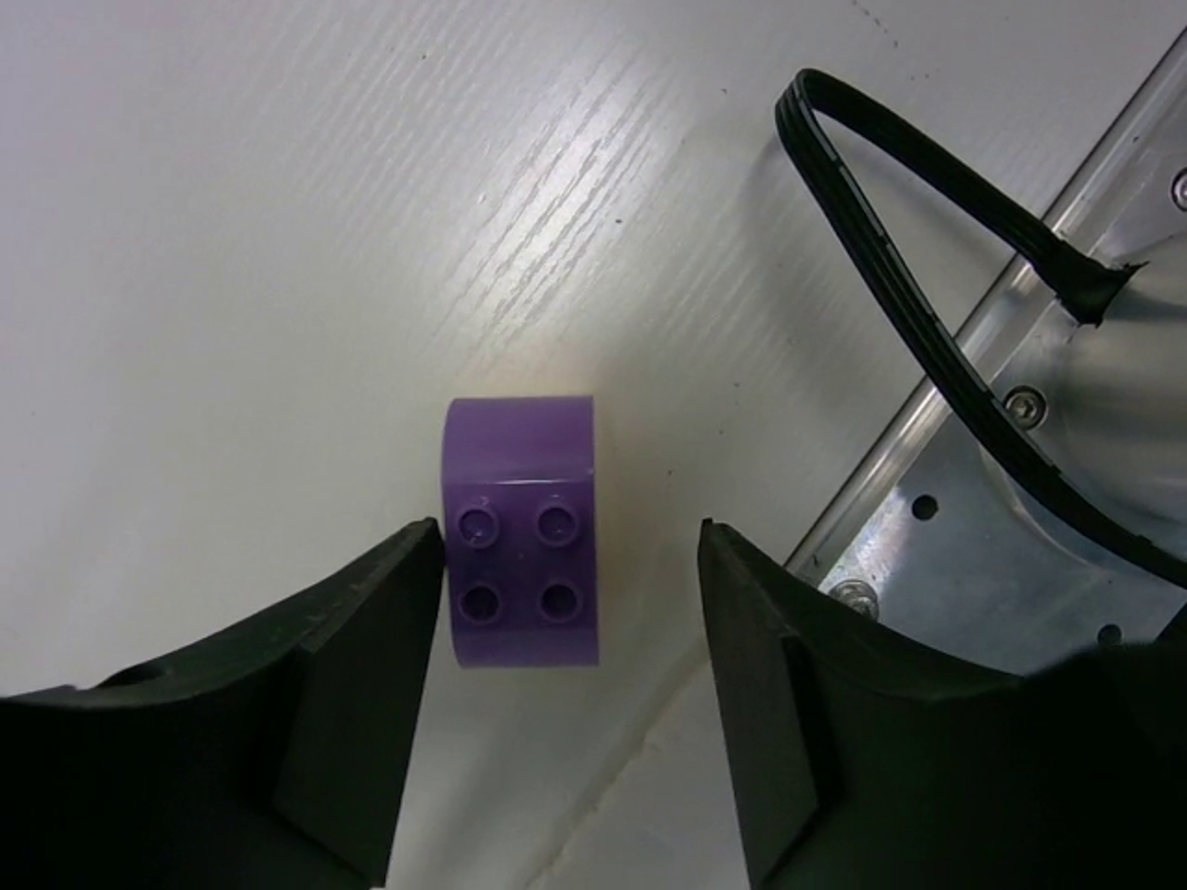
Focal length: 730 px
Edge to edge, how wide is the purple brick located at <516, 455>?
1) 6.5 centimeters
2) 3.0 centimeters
2
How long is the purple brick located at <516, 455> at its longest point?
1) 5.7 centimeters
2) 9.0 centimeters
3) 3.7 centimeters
1
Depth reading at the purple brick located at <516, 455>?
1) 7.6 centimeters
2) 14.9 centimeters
2
